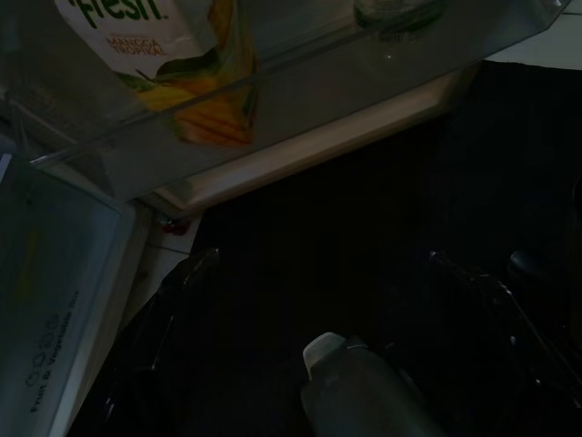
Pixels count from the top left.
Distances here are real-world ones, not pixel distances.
The straight-line distance between the spot at 99,320 and the spot at 87,338 is 2 cm.
Weighing the spot at 99,320 against the spot at 184,374 for camera distance, the nearer is the spot at 184,374.
The straight-line distance between the spot at 212,264 and the spot at 184,374 is 3 cm.
In camera coordinates, the spot at 87,338 has a depth of 35 cm.
The camera is separated from the spot at 205,267 by 10 cm.
